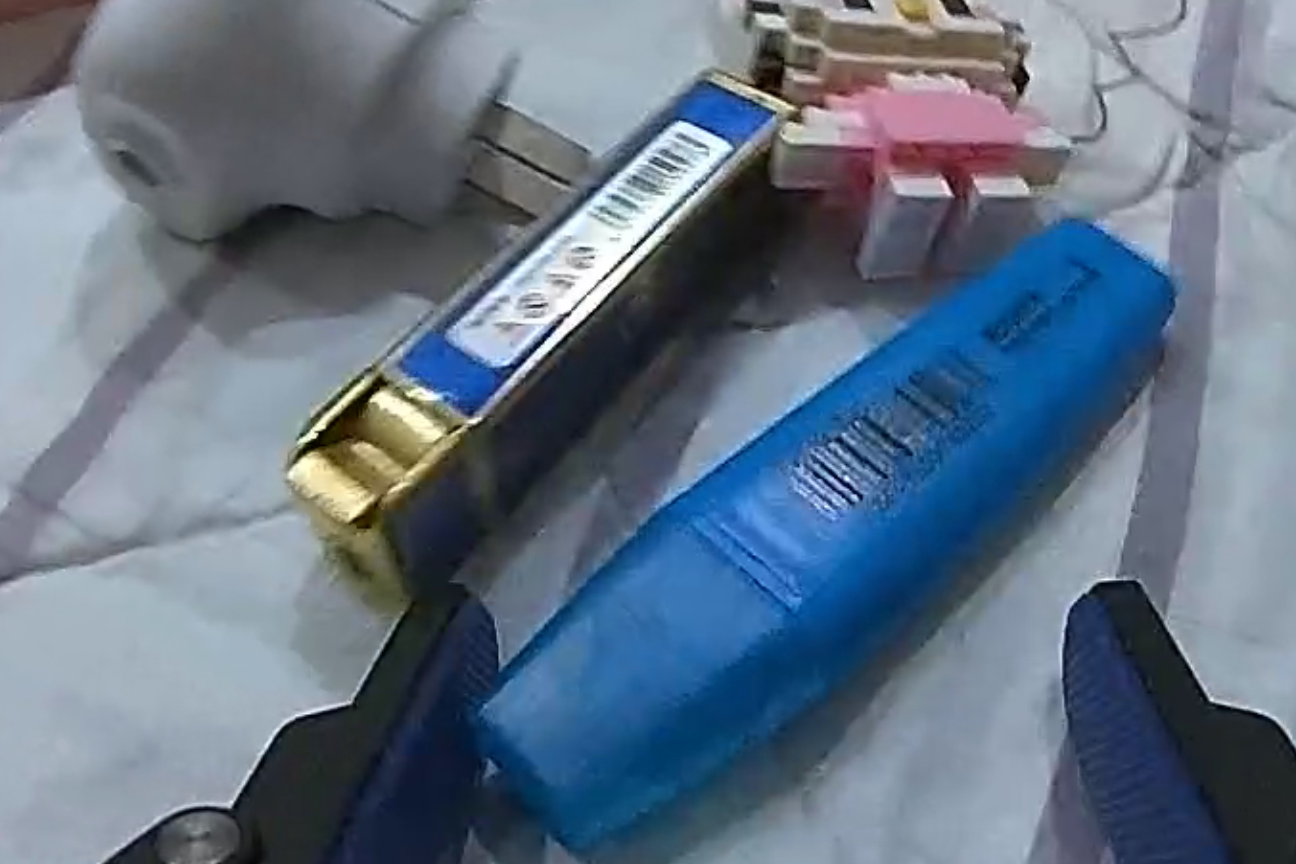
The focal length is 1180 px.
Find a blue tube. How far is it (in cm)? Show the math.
Location: (775, 573)
Edge pixels: (765, 432), (907, 624)
Size in pixels = √((907 − 765)² + (624 − 432)²) = 239 px
Real size ≈ 2.4 cm
Depth = focal length × real size ÷ size in pixels = 1180 × 2.4 ÷ 239 = 11.8 cm
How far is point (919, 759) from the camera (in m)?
0.114
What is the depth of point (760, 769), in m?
0.112
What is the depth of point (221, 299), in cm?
14.6
